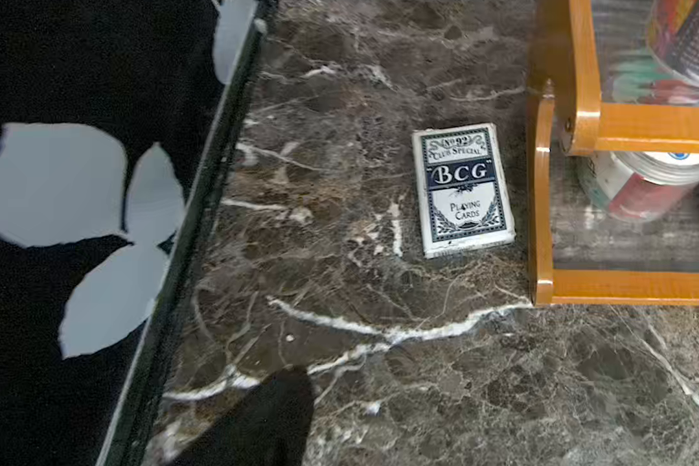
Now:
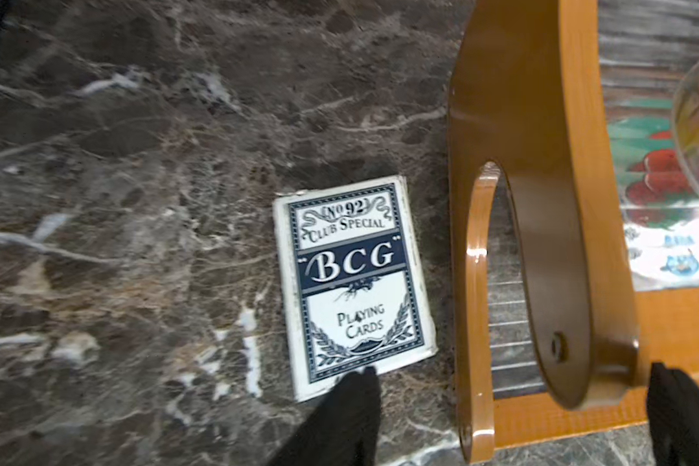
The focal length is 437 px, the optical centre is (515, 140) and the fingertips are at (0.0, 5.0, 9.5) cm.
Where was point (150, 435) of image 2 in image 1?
[339, 269]
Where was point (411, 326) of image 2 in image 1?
[498, 217]
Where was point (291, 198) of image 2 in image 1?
[422, 133]
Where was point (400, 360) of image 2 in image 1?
[490, 237]
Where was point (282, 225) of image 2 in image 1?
[417, 147]
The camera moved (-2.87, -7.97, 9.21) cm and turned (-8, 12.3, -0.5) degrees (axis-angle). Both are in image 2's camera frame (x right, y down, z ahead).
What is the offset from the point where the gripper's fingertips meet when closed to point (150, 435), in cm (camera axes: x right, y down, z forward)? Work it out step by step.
In image 1: (339, 269)
Lens distortion: small
With the camera's turn undone = (339, 269) rotated by (8, -12.3, 0.5) degrees = (225, 214)
Parallax in y = 214 - 435 = -221 px
Pixels from centre = 214 - 140 = 74 px
Depth = (focal length · move down - pixels from centre · move ahead) / parallax = (437 · (-7.97) - 74 · 9.21) / (-221) = (-3482.89 - 681.54) / (-221) = -4164.43 / (-221) = 18.8 cm
Right of the camera ≈ -15.7 cm
Down from the camera ≈ 12.0 cm
From the fingertips = (right, down, depth) - fingertips = (-15.7, 12.0, 18.8) - (0.0, 5.0, 9.5) = (-15.7, 7.0, 9.3) cm
Between the fingers? no
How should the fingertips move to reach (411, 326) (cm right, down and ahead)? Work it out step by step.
In image 1: (498, 217)
Lens distortion: small
With the camera's turn undone = (498, 217) rotated by (8, -12.3, 0.5) degrees = (402, 156)
Parallax in y = 156 - 326 = -170 px
Pixels from centre = 156 - 140 = 16 px
Depth = (focal length · move down - pixels from centre · move ahead) / parallax = (437 · (-7.97) - 16 · 9.21) / (-170) = (-3482.89 - 147.36) / (-170) = -3630.25 / (-170) = 21.4 cm
Right of the camera ≈ -5.1 cm
Down from the camera ≈ 8.6 cm
From the fingertips = (right, down, depth) - fingertips = (-5.1, 8.6, 21.4) - (0.0, 5.0, 9.5) = (-5.1, 3.6, 11.9) cm
Between the fingers? no
